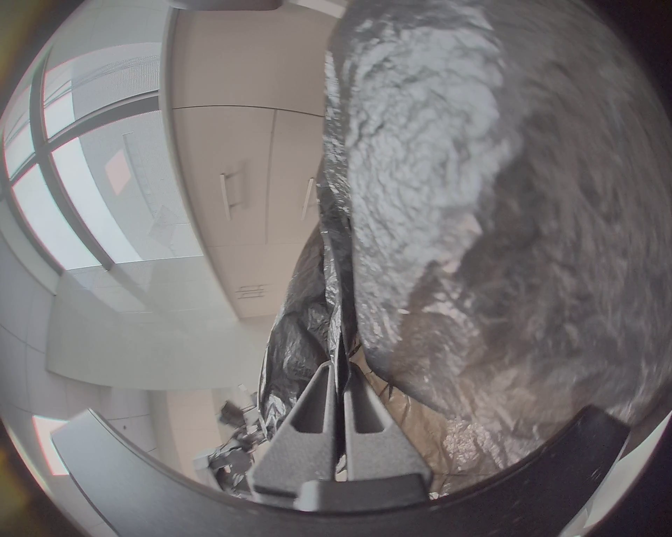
How far does the camera sit from the spot at pixel (x=249, y=143) in centimeters? Leave out the unit. 33.1
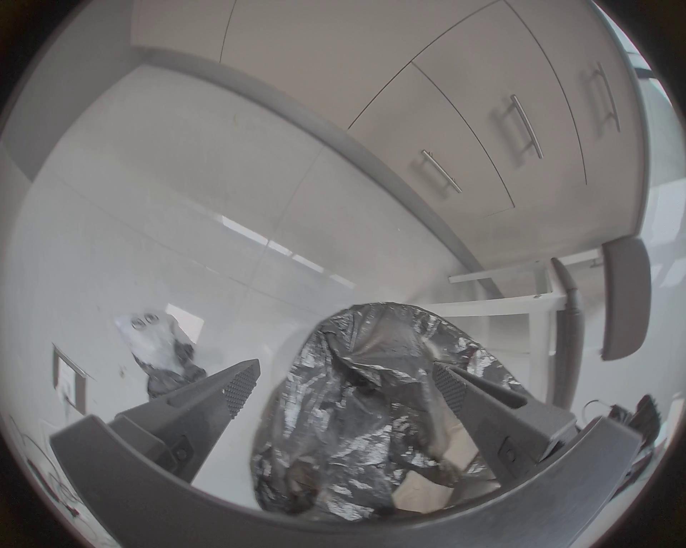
How far does the camera sit from the spot at pixel (x=188, y=363) in centimeters? Leave out the unit. 21.8
